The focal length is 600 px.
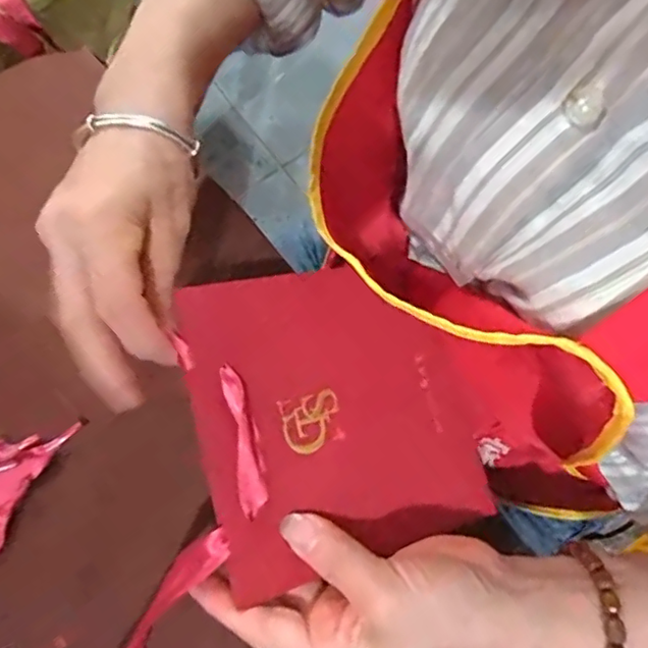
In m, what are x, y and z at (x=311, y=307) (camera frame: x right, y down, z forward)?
(-0.006, -0.008, 0.287)

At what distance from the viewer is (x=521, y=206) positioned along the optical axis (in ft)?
0.623

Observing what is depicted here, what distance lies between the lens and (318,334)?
0.942ft

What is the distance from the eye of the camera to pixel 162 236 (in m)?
0.252

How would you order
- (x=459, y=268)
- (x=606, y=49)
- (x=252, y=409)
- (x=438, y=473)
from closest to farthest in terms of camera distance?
(x=606, y=49)
(x=459, y=268)
(x=252, y=409)
(x=438, y=473)

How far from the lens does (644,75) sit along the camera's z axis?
14.9 centimetres

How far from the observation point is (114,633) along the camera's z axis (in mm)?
323

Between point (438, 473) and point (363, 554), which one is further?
point (438, 473)

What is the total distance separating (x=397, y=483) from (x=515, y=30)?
201 mm

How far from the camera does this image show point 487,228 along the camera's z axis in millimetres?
206

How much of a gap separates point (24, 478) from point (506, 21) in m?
0.305

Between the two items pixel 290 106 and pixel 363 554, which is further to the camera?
pixel 290 106

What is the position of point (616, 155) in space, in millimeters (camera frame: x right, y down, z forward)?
(82, -47, 166)

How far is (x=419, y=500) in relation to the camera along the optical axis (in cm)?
28.9

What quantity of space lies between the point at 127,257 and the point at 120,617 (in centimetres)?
20.9

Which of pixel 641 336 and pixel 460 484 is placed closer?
pixel 641 336

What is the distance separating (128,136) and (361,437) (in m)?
0.174

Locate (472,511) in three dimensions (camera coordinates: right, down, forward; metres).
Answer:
(0.074, 0.094, 0.299)

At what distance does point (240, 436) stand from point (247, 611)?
74 millimetres

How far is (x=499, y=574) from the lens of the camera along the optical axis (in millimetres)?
251

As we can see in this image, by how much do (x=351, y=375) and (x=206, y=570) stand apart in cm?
10.8

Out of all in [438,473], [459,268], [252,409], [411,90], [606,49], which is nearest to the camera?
[606,49]

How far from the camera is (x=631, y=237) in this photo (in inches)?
6.39
